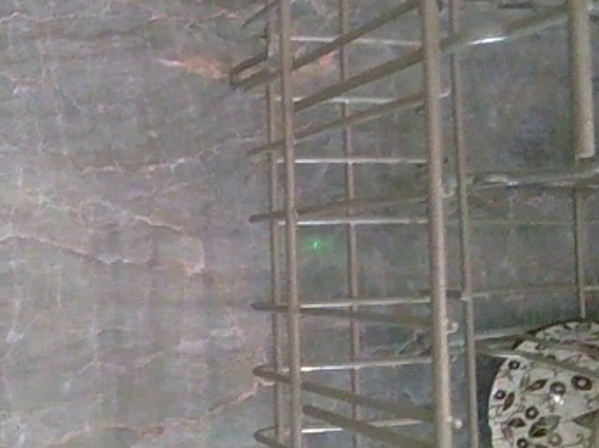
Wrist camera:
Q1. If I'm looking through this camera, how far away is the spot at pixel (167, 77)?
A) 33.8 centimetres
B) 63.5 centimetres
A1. A

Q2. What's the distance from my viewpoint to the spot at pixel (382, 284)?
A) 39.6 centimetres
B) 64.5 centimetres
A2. A

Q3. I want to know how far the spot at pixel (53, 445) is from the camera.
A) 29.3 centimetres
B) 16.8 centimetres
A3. A

